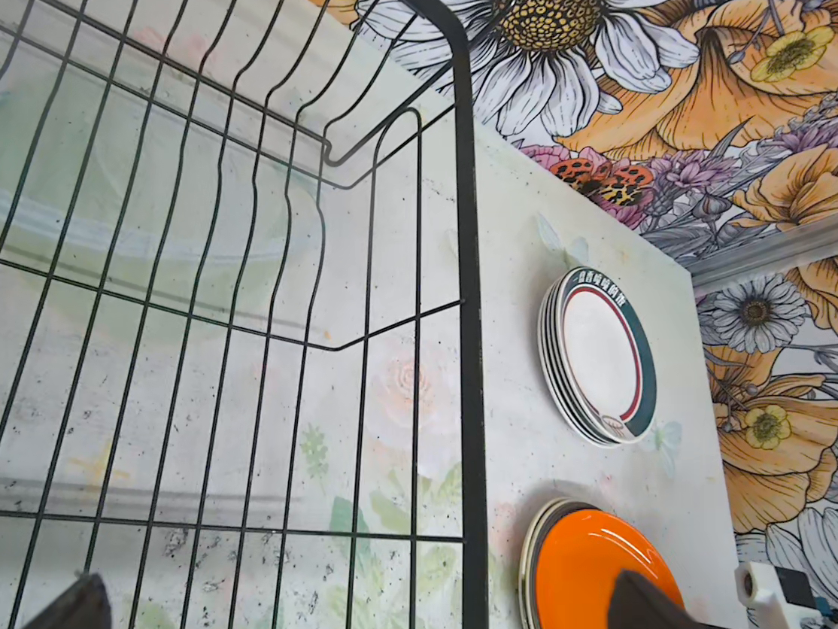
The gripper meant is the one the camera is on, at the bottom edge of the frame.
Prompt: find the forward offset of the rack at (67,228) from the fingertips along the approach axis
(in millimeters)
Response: 237 mm

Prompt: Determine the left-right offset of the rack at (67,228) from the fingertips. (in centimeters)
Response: 17.4 cm left

